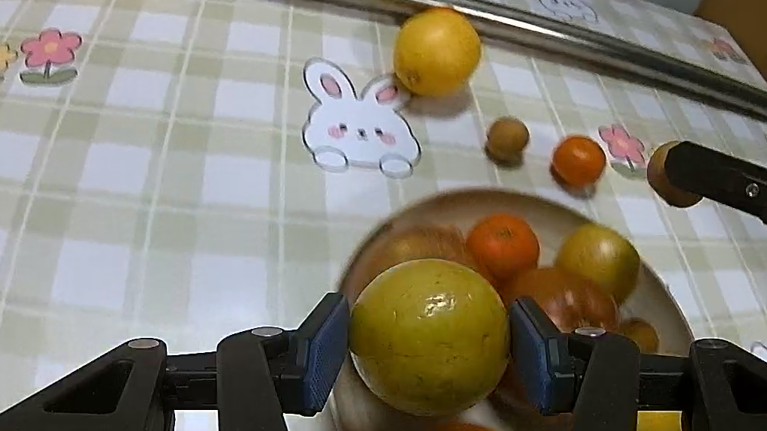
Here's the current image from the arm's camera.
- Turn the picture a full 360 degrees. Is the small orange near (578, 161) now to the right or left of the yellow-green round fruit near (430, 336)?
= right
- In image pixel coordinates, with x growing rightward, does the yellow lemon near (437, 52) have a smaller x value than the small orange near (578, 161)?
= yes
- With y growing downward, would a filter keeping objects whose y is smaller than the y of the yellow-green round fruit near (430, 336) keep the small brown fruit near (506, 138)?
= yes
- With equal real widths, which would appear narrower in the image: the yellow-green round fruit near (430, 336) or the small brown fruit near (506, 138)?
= the small brown fruit
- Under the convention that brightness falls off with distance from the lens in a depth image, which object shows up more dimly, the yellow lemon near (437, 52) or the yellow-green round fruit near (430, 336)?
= the yellow lemon
